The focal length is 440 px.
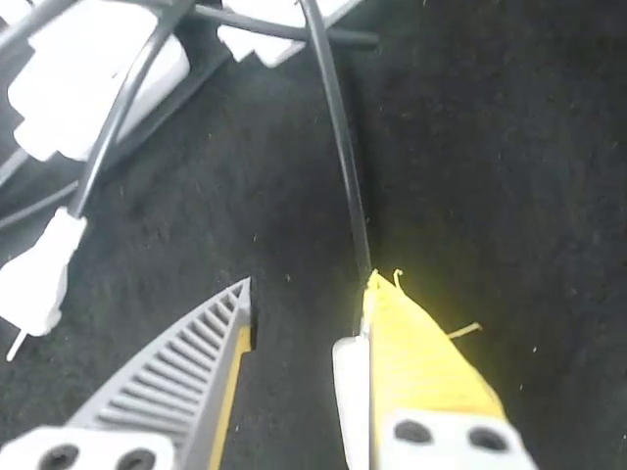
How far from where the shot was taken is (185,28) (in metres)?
0.158

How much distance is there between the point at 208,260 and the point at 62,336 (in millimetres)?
56

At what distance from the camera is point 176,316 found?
6.26 inches

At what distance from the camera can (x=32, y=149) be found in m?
0.143

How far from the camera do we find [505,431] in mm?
74

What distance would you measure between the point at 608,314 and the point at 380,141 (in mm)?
113

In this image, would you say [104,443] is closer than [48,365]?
Yes

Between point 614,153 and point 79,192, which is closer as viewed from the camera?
point 79,192

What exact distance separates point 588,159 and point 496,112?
0.042 meters

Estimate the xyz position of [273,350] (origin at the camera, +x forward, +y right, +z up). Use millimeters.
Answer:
(163, -10, -44)

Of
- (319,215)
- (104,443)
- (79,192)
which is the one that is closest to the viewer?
(104,443)

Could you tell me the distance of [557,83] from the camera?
6.82 inches

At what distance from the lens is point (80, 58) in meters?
0.137

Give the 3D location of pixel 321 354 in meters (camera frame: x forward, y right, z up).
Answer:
(0.164, 0.007, -0.047)

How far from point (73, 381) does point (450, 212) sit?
0.148 metres

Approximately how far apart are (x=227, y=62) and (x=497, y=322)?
0.457ft

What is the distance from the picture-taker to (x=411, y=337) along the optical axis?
10.3 cm

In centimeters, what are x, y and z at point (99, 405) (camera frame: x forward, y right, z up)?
(8.1, -3.6, -3.2)

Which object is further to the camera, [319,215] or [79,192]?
[319,215]

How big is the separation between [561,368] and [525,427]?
1.05 inches

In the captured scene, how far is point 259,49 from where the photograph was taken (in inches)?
6.04

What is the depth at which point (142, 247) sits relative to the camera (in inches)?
6.20

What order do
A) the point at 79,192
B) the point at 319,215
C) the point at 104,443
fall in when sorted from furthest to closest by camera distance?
1. the point at 319,215
2. the point at 79,192
3. the point at 104,443
